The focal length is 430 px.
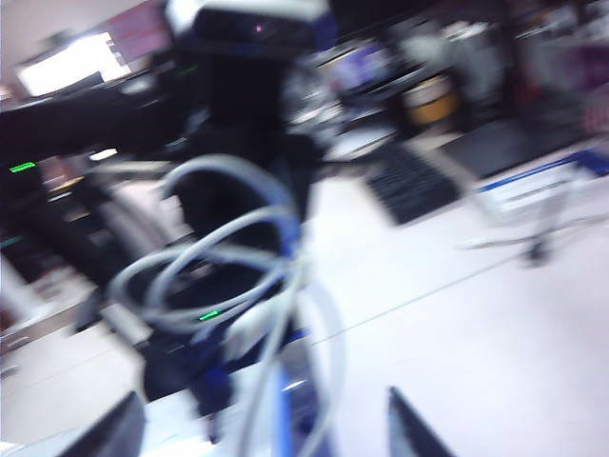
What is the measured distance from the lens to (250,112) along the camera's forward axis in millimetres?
236

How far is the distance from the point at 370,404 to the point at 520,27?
719 millimetres

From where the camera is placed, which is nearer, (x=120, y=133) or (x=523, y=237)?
(x=120, y=133)

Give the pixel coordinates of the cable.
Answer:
(239,276)

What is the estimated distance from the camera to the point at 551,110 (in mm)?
854

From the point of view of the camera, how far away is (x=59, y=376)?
2.55 meters

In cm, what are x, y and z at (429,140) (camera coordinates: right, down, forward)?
(29.7, -21.5, 107.6)

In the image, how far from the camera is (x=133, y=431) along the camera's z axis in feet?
0.27

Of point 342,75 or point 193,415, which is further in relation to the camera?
point 342,75

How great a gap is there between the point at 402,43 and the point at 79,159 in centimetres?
116.4

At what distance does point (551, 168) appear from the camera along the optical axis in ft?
2.26

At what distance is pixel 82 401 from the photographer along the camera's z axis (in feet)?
7.26

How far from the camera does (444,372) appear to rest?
1.521 ft

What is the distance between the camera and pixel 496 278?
0.55 m

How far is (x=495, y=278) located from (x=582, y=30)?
1.535 feet

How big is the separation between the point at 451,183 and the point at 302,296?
1.071ft

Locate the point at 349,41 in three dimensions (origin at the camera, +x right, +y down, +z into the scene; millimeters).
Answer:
(122, -570, 1333)

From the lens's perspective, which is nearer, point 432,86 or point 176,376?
point 176,376
